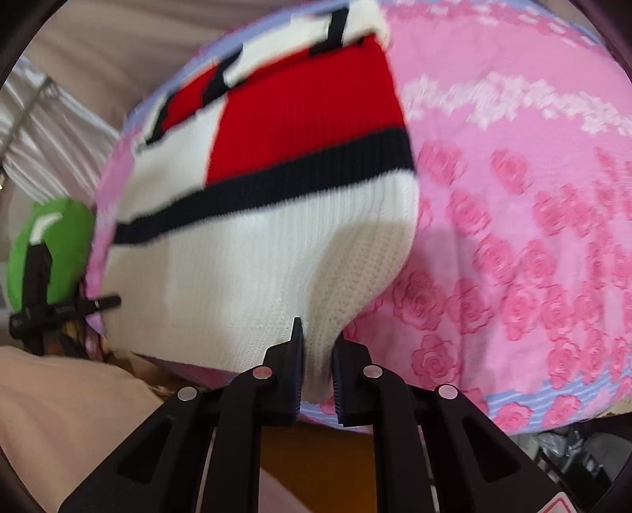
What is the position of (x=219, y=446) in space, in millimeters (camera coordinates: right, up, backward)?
(-25, -46, -47)

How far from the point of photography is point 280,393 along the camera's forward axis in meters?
0.07

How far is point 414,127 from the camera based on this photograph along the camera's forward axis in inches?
6.85

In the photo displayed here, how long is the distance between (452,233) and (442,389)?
4.42 inches

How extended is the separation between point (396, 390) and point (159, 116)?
522 millimetres

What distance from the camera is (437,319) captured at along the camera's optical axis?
0.465 feet

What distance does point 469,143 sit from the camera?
0.15 m

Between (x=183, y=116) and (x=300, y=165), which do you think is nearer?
(x=300, y=165)

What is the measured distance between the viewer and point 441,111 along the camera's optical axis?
16.8 centimetres

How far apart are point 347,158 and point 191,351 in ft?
0.64

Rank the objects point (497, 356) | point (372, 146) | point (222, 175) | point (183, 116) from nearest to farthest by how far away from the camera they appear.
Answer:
point (497, 356), point (372, 146), point (222, 175), point (183, 116)

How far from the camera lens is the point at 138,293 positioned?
0.746ft

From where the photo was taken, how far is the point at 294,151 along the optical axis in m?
0.18

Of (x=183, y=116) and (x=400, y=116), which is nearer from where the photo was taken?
(x=400, y=116)

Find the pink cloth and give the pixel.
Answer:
[533, 236]

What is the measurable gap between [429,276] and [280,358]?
10.8 centimetres

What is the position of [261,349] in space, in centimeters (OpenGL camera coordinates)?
(-3.7, -5.4, -15.4)

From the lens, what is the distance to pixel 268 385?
0.245 feet
